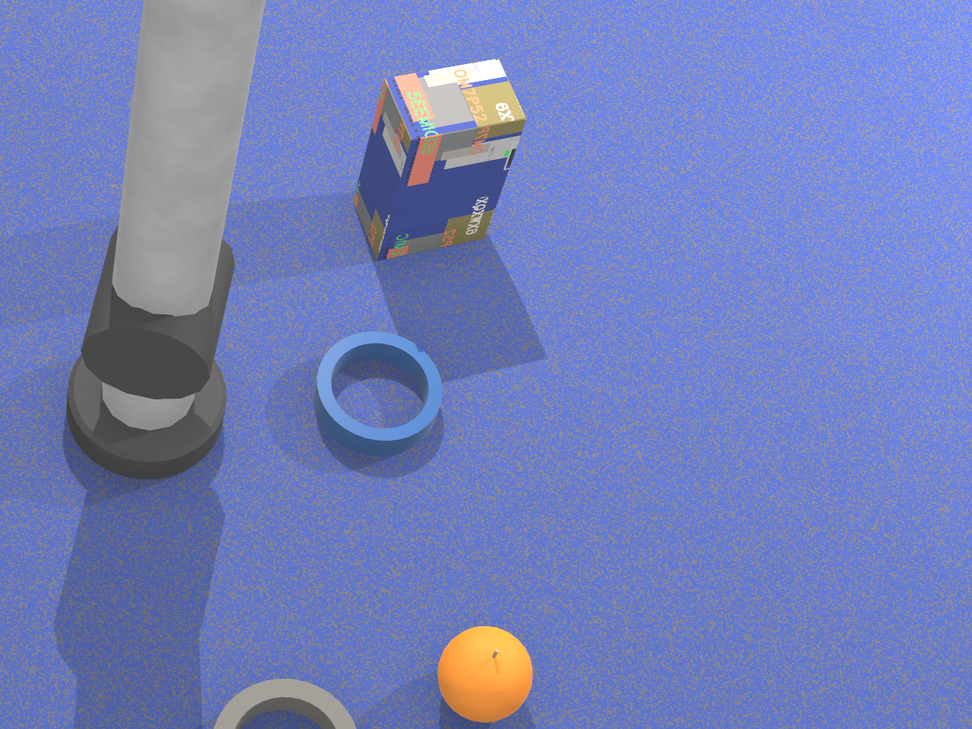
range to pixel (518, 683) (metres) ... 1.5
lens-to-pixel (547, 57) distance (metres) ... 1.9
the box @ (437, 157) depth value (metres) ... 1.7
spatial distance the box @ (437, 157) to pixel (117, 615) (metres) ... 0.4
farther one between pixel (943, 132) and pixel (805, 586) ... pixel (943, 132)
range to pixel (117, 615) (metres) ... 1.6
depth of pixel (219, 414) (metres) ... 1.6
